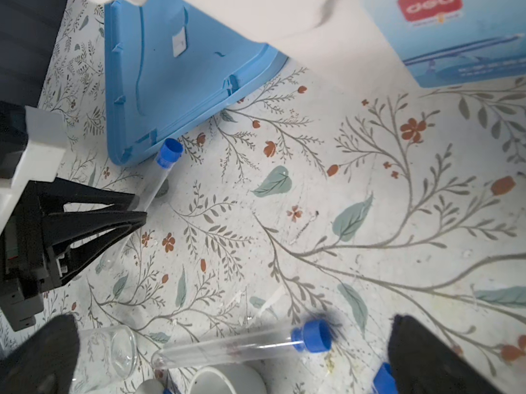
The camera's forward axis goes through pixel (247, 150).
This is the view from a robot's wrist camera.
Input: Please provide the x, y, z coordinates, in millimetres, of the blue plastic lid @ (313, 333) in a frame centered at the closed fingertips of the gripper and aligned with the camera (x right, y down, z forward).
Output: (46, 48, 89)
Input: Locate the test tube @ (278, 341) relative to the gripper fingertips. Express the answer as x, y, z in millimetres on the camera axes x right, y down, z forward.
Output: (30, 67, 116)
